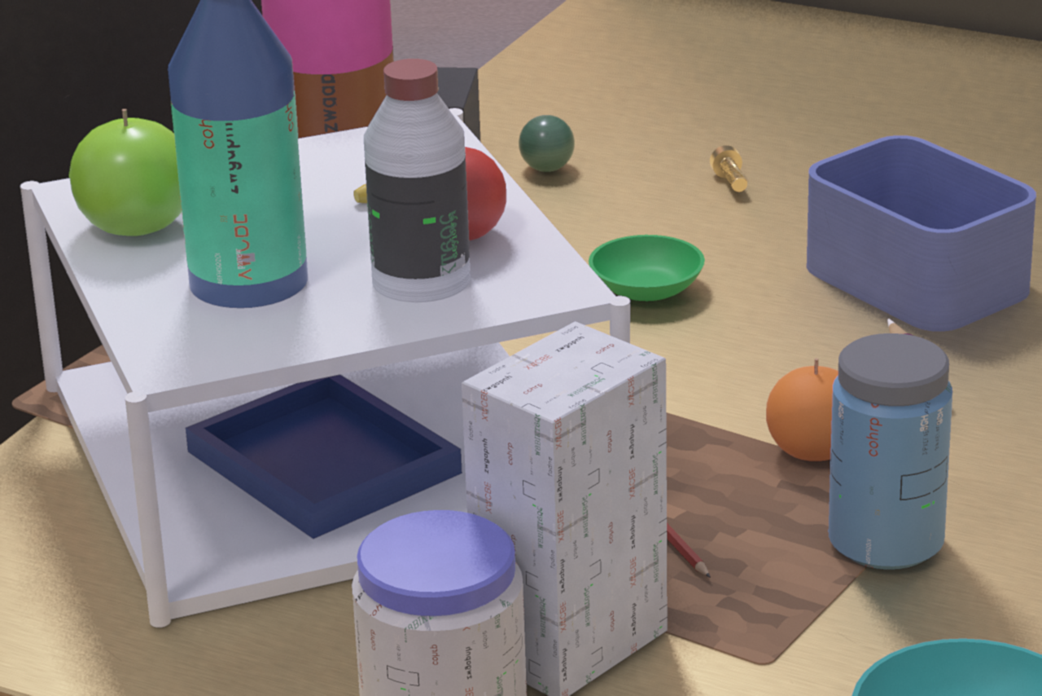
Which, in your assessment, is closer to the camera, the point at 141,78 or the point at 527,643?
the point at 527,643

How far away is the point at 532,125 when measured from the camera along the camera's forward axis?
2.049 metres

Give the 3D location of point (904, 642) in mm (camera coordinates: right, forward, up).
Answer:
(213, 1513, -163)

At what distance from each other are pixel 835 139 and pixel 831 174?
0.208 m

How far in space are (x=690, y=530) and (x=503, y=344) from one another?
26.5 centimetres

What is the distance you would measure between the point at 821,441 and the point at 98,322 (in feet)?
1.444

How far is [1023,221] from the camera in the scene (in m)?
1.832

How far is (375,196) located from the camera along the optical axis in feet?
5.076

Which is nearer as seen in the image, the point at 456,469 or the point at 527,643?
the point at 527,643

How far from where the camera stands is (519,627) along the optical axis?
1.424 metres

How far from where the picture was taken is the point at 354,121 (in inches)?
73.58

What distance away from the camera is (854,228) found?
1.853m

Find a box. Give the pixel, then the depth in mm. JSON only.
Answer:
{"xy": [575, 495], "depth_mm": 1422}

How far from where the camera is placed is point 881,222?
1.829 m

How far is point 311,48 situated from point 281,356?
0.385 meters

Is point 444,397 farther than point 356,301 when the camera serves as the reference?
Yes

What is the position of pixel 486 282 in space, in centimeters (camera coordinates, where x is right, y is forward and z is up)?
(-2.0, 158.7, 3.8)

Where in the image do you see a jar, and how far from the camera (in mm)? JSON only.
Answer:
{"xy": [890, 451], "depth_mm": 1531}

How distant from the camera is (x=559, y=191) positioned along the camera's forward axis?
203.7 centimetres
